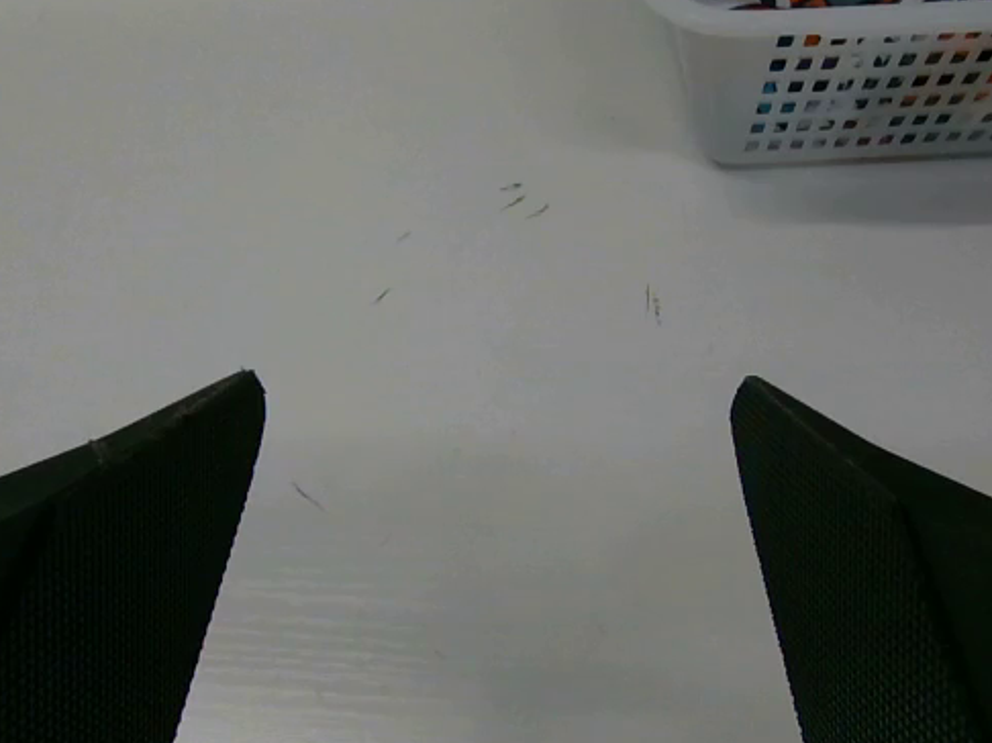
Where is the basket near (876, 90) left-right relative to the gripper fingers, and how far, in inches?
Right: 6.1 inches

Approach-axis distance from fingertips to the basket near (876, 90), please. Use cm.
20.4 centimeters

